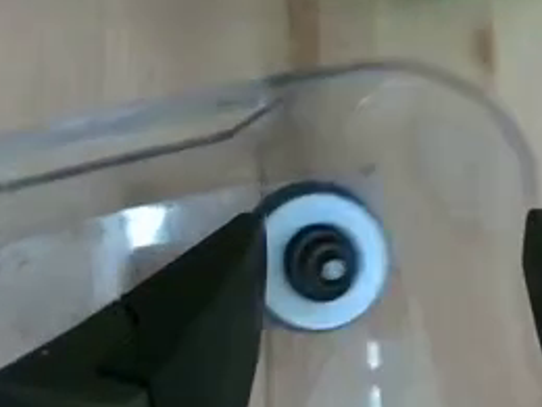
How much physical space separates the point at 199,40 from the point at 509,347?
0.155 metres

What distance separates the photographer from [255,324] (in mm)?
99

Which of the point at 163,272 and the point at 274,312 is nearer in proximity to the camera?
the point at 163,272

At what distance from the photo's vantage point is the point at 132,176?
240 millimetres

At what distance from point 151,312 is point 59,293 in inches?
6.85

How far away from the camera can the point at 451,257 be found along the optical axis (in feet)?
0.787

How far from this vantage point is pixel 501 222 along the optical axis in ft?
0.788

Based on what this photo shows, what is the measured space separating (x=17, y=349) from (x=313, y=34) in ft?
0.478

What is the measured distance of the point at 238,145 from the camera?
24.0 centimetres

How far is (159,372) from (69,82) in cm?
19.4

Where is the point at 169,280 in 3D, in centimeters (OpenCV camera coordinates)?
(-1.2, 0.9, 8.3)

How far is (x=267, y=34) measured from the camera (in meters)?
0.241

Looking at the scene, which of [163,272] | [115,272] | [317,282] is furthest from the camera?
[115,272]

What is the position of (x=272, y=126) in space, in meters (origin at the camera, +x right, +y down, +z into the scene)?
(0.001, -0.028, 0.241)

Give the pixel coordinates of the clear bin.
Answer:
[392,105]

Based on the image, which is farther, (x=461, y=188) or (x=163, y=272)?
(x=461, y=188)

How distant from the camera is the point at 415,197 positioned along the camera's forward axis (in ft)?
0.789

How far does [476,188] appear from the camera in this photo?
0.789 feet
